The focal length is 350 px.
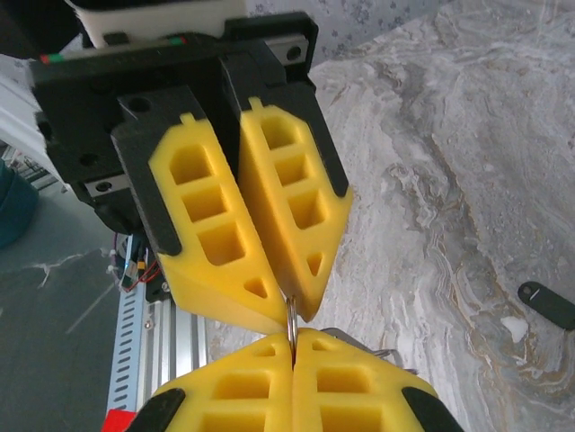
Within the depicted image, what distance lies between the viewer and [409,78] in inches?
20.65

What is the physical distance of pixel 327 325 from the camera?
35.5 centimetres

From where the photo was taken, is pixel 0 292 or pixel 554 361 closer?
pixel 554 361

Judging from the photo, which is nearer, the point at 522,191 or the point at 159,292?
the point at 522,191

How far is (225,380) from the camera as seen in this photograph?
0.071m

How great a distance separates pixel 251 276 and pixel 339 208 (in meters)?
0.034

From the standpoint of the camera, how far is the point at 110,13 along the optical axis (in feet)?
0.349

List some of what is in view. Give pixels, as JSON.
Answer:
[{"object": "keyring", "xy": [292, 317]}]

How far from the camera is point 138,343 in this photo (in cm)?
42.6

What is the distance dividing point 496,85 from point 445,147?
4.75 inches

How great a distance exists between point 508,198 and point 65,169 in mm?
389

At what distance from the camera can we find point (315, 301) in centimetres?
9.9

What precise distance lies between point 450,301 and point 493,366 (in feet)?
0.205

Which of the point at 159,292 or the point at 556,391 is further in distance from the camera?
the point at 159,292

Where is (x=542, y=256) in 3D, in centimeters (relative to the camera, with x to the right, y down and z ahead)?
(23.2, 3.6, 31.8)

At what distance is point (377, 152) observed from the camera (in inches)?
18.24

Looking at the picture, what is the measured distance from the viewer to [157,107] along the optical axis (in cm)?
9.9

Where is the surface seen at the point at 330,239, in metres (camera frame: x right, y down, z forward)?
(0.012, 0.007, 0.102)
